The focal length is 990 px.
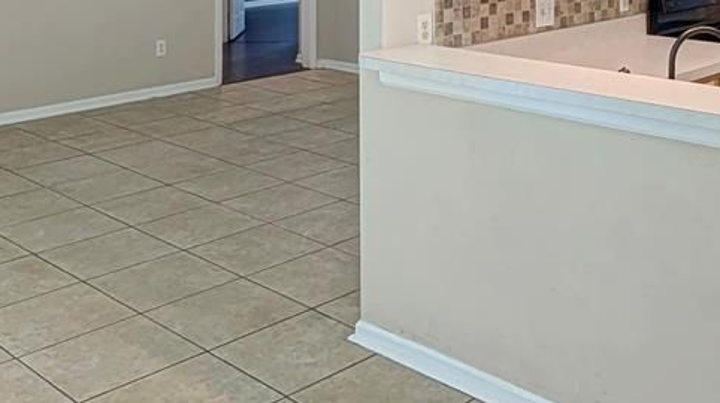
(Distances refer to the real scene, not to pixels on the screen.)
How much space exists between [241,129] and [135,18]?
1378 millimetres

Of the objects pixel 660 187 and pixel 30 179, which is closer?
pixel 660 187

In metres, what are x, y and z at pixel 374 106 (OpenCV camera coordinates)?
(0.05, -0.30, 3.12)

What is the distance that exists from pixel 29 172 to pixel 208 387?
3.02 m

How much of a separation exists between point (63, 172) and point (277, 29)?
5874 millimetres

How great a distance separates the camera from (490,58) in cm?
293

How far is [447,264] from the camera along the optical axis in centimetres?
297

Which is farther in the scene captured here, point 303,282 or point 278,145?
point 278,145

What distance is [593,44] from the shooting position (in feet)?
13.7

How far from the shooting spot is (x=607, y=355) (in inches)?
99.7

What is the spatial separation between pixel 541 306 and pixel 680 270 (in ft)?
1.59

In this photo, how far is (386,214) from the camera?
3.15 meters

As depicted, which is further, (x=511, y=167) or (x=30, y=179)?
(x=30, y=179)

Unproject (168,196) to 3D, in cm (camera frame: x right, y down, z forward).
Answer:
(-96, -3, 522)

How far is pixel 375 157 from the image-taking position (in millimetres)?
3142

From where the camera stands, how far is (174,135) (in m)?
6.52

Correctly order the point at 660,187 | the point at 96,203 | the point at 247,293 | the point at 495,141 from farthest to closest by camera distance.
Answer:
the point at 96,203 → the point at 247,293 → the point at 495,141 → the point at 660,187

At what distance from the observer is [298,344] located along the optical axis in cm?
340

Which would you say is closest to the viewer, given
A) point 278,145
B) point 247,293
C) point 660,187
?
point 660,187

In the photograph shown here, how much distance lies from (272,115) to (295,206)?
217 centimetres

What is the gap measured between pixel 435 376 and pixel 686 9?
247 centimetres

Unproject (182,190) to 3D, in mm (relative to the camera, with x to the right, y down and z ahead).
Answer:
(-904, -64, 5318)

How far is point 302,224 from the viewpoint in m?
4.65
